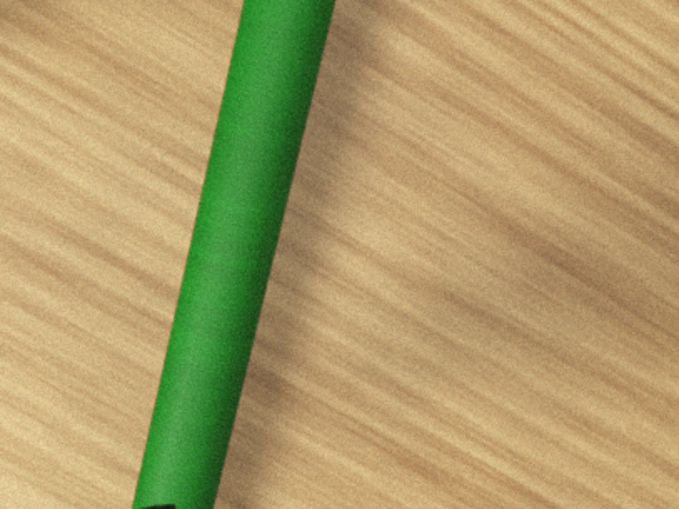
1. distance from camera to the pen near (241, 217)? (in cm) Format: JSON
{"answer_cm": 14}
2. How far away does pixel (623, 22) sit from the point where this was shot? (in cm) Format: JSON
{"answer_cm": 14}
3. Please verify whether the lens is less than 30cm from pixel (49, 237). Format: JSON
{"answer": true}
